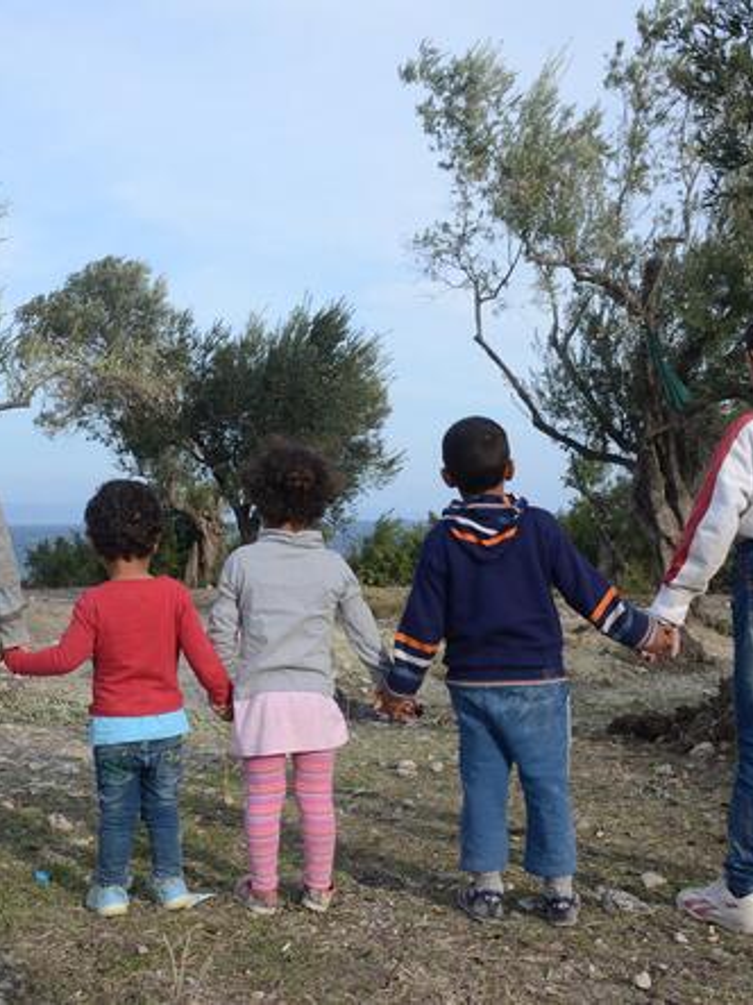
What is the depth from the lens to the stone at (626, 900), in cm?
435.9
